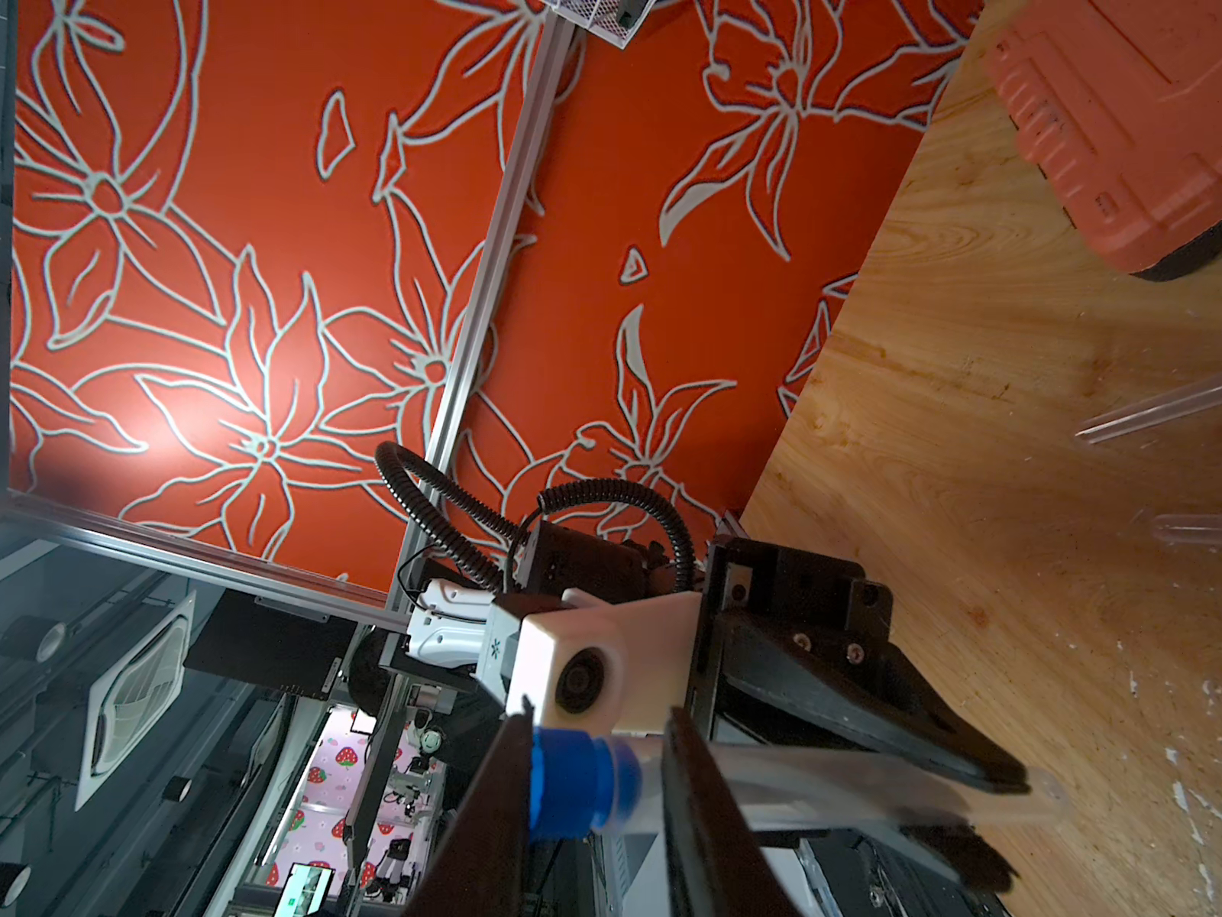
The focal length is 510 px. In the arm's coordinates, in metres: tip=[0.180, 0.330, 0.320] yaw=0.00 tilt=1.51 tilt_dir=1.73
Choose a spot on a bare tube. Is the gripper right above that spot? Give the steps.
Bare tube: pixel (1159, 406)
Spot straight below the gripper: (604, 739)
Error right in the picture ≈ 0.067 m
Error up in the picture ≈ 0.205 m
Picture right, in the arm's axes = (cos(yaw), sin(yaw)) = (cos(0.00), sin(0.00)) = (1.000, 0.000)
Picture up, in the arm's axes = (-sin(yaw), cos(yaw)) = (0.000, 1.000)
Move = error right × picture right + error up × picture up = 0.067 × (1.000, 0.000) + 0.205 × (0.000, 1.000) = (0.067, 0.205) m
New position = tip + move = (0.180, 0.330) + (0.067, 0.205) = (0.247, 0.535) m
Distance to move = √(0.067² + 0.205²) = 0.216 m
Lined up (within 0.02 m)? 0.216 ≥ 0.02, so no
